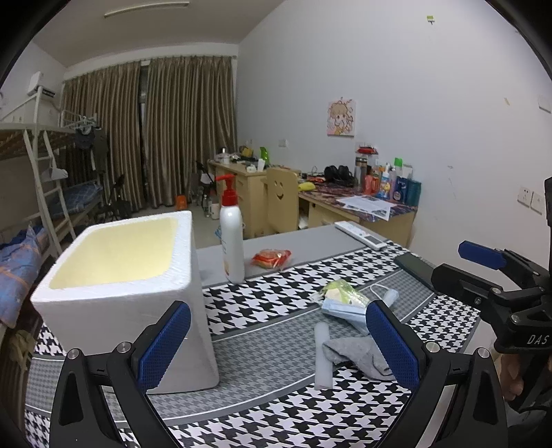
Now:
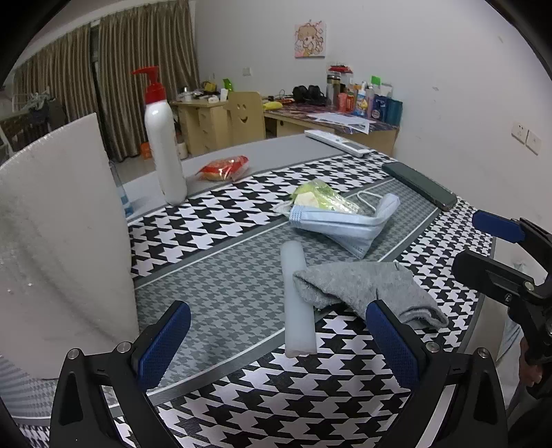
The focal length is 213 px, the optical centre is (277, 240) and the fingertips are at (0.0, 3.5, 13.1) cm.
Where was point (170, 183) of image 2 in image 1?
[234, 268]
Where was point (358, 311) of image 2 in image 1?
[359, 365]
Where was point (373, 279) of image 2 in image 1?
[370, 348]
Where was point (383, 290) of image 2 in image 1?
[377, 355]
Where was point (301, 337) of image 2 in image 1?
[323, 379]
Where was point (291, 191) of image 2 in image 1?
[322, 283]
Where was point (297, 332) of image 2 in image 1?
[321, 376]
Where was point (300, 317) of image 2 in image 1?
[324, 367]
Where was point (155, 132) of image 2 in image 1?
[230, 230]
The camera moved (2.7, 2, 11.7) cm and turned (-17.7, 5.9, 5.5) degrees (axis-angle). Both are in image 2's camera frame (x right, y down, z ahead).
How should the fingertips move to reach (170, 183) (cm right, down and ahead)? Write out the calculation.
In image 1: (234, 268)
Lens distortion: too large to triangulate
Depth by eye: about 24.8 cm
Right of the camera: about -14.2 cm
Down from the camera: about -7.5 cm
Offset = (right, down, depth) - fingertips = (-14.2, -7.5, 24.8) - (0.0, 3.5, 13.1) = (-14.2, -11.0, 11.7) cm
Between the fingers? no
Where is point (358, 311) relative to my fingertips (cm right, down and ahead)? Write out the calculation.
In image 1: (359, 365)
Lens distortion: too large to triangulate
Depth by eye: about 13.5 cm
Right of the camera: about 5.7 cm
Down from the camera: about 5.0 cm
Offset = (right, down, depth) - fingertips = (5.7, 5.0, 13.5) - (0.0, 3.5, 13.1) = (5.7, 1.5, 0.4) cm
Between the fingers? no
